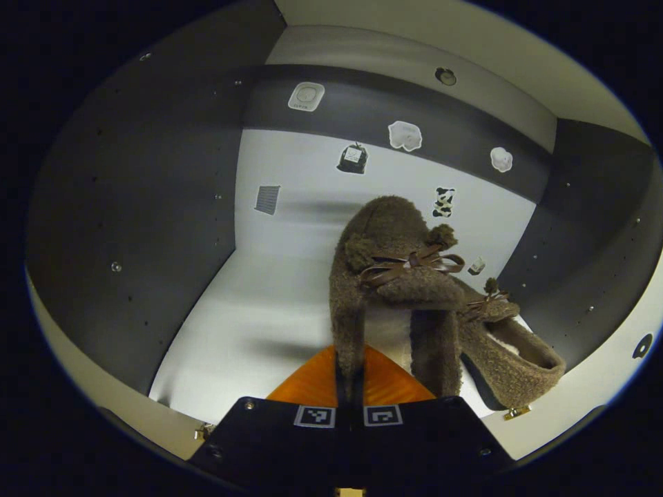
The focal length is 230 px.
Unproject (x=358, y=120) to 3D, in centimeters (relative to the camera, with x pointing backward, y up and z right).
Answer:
(-21.2, 16.6, 2.8)

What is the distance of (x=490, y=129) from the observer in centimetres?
20.5

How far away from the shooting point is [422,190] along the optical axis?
0.865 feet

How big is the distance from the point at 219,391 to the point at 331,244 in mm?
248

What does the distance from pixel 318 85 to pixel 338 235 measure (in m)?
0.222

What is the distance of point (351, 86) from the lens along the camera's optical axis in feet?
0.609

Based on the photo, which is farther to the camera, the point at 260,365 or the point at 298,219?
the point at 298,219

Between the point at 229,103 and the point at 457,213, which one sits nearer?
the point at 229,103

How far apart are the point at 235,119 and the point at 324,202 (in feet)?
0.531

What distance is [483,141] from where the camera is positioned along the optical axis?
8.55 inches

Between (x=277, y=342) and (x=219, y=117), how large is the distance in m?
0.259

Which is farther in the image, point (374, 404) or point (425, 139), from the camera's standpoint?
point (425, 139)

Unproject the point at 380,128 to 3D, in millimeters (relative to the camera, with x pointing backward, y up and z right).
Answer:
(-218, 160, 54)

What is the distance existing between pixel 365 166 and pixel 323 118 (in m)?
0.084

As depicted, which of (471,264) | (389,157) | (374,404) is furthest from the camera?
(471,264)

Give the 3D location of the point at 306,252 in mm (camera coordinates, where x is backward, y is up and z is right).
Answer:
(-318, -6, -36)

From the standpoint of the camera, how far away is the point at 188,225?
0.181 meters

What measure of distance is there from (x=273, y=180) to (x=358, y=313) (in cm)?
21.0

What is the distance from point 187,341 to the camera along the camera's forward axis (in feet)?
0.558

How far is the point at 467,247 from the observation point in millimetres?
318

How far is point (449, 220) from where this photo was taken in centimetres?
29.0

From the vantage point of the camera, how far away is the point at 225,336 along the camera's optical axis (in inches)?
7.48

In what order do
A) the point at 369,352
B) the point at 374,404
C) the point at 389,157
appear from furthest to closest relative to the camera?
the point at 389,157 > the point at 369,352 > the point at 374,404
